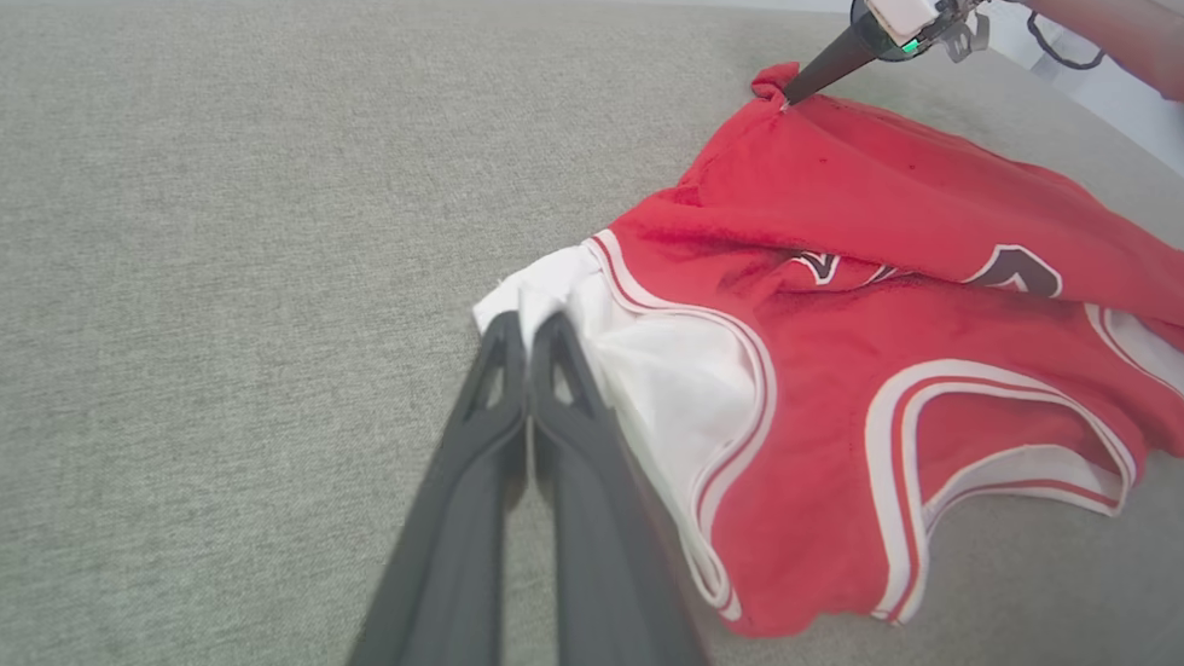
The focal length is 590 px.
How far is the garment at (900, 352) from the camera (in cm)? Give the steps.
Real span ≈ 21.1 cm
Endpoints: (720, 129), (1015, 494)
Span in pixels = √((1015 - 720)² + (494 - 129)²) = 469 px
Depth = focal length · real span / span in pixels = 590 · 21.1 / 469 = 26.5 cm
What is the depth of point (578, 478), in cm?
7.0
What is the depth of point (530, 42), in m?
0.370
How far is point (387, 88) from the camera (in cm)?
30.5
